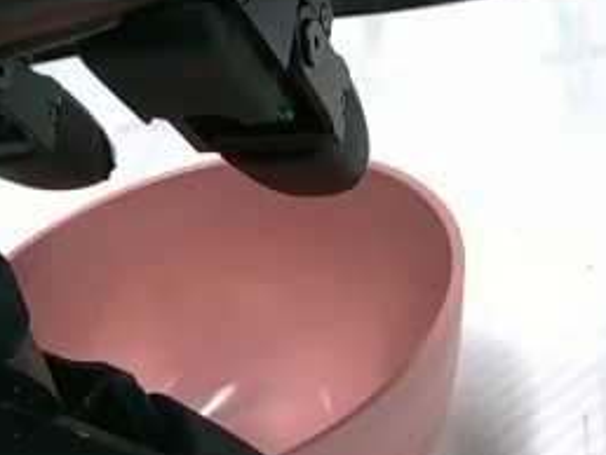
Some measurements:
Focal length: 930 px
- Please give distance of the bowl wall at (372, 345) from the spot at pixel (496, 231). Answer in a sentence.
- The distance from the bowl wall at (372, 345) to the spot at pixel (496, 231) is 8.3 centimeters.
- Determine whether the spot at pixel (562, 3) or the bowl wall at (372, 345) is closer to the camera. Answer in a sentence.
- Comparing the spot at pixel (562, 3) and the bowl wall at (372, 345), the smaller distance from the camera belongs to the bowl wall at (372, 345).
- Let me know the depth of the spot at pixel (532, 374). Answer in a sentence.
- The spot at pixel (532, 374) appears at a camera distance of 23.8 centimeters.
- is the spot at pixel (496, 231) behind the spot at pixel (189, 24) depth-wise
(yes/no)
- yes
